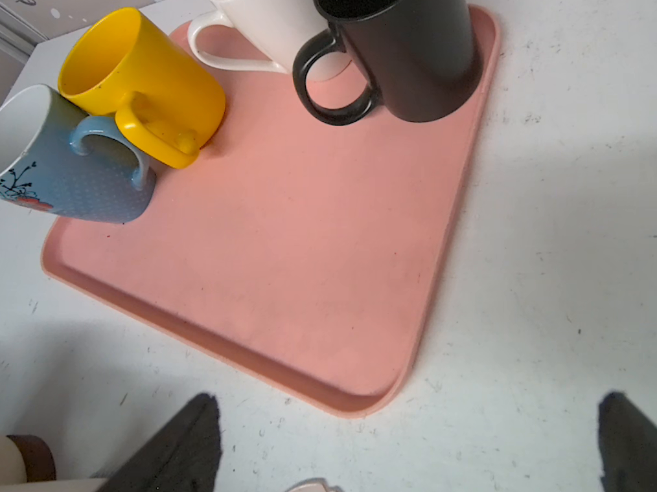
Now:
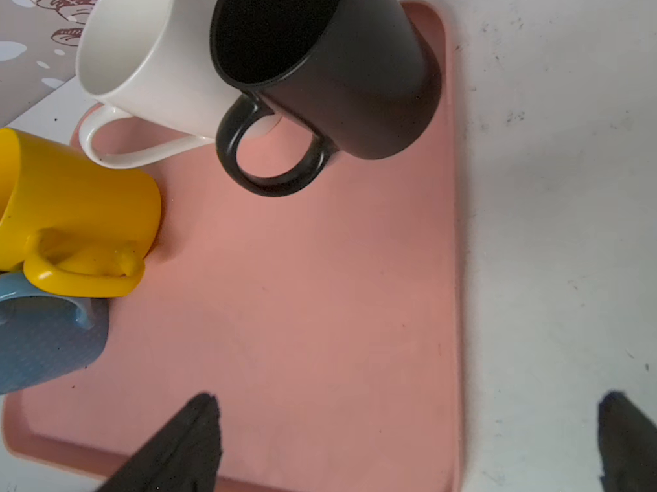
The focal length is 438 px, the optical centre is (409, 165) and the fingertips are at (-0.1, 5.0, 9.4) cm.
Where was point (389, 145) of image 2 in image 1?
[425, 111]
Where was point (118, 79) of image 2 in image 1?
out of view
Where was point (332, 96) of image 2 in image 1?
[393, 54]
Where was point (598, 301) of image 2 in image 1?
[556, 273]
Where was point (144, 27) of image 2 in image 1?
out of view
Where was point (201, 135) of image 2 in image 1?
[276, 62]
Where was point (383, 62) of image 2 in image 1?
[440, 44]
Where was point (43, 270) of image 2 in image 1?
[130, 122]
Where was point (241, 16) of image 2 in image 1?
out of view
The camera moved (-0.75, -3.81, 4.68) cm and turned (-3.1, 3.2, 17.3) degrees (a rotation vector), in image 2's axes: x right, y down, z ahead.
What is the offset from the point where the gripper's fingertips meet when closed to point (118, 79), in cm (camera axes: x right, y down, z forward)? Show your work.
Same point in image 1: out of view, so can't triangulate
Estimated depth ≈ 25.5 cm
Right of the camera ≈ -17.0 cm
Down from the camera ≈ -4.7 cm
Offset = (right, down, depth) − fingertips = (-17.0, -4.7, 25.5) − (-0.1, 5.0, 9.4) = (-16.9, -9.7, 16.1) cm
Is that point where the fingertips would close? no
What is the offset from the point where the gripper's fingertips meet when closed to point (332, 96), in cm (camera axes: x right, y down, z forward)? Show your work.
Same point in image 1: (393, 54)
Lens distortion: small
With the camera's turn undone = (393, 54) rotated by (3.1, -3.2, -17.3) degrees = (332, 42)
Shift in y = 42 − 96 = -54 px
Pixels from centre = 42 − 165 = -123 px
Depth = (focal length × move down − pixels from centre × move ahead) ÷ shift = (438 × (-3.81) − (-123) × 4.68) ÷ (-54) = (-1668.78 − (-575.64)) ÷ (-54) = -1093.14 ÷ (-54) = 20.2 cm
Right of the camera ≈ -3.5 cm
Down from the camera ≈ -3.0 cm
Offset = (right, down, depth) − fingertips = (-3.5, -3.0, 20.2) − (-0.1, 5.0, 9.4) = (-3.4, -8.0, 10.8) cm
Is that point where the fingertips would close? no
